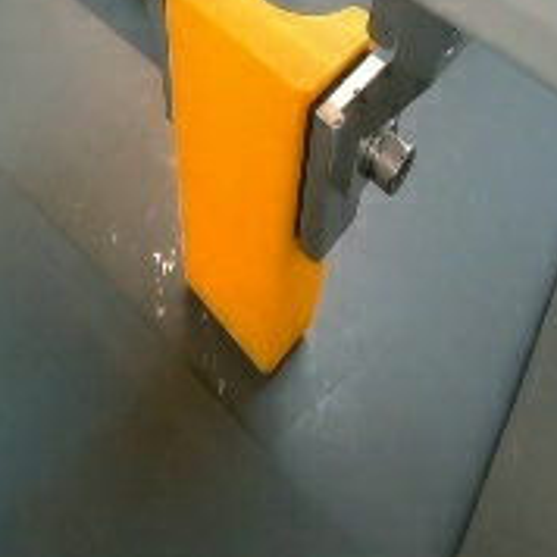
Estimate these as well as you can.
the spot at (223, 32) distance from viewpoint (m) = 0.112
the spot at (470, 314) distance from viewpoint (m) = 0.217
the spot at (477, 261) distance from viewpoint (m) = 0.229
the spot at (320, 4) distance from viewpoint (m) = 0.290
